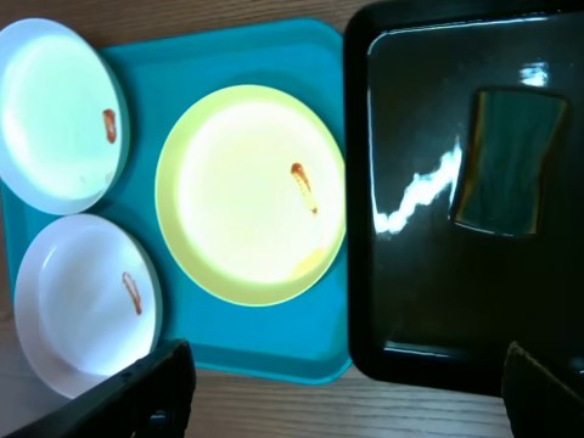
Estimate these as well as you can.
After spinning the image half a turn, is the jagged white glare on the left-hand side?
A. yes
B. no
A. yes
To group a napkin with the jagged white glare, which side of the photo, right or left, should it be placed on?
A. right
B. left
A. right
